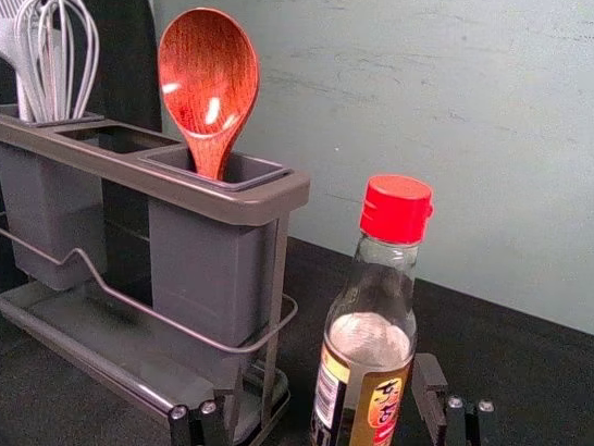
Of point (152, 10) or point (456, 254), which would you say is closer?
point (456, 254)

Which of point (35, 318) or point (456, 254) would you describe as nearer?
point (35, 318)

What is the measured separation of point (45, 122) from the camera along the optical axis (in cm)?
25.8

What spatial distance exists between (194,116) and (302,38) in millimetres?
580

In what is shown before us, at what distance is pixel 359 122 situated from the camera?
2.465 feet

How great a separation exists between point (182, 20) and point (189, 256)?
0.125 meters

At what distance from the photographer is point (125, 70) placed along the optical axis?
2.879 feet

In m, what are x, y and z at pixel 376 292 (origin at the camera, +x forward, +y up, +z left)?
(0.201, -0.032, -0.037)

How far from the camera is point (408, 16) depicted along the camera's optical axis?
25.77 inches

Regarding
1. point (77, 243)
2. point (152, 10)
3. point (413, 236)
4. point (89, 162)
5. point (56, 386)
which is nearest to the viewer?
point (413, 236)

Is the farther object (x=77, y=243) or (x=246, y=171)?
(x=77, y=243)

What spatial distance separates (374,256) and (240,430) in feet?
0.443

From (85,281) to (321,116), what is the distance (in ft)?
1.773

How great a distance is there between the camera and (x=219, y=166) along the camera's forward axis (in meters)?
0.230

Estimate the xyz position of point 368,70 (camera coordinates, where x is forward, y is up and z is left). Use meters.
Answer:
(0.713, 0.258, -0.120)

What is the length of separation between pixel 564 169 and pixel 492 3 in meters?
0.262

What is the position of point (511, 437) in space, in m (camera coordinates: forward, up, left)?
(0.294, -0.147, -0.147)

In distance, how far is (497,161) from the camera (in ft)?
2.186

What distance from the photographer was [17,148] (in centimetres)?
27.3

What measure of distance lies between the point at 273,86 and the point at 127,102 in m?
0.330

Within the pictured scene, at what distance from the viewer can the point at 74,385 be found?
11.30 inches

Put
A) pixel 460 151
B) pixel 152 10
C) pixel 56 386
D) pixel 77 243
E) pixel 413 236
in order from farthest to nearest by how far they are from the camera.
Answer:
1. pixel 152 10
2. pixel 460 151
3. pixel 77 243
4. pixel 56 386
5. pixel 413 236

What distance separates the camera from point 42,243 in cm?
29.5
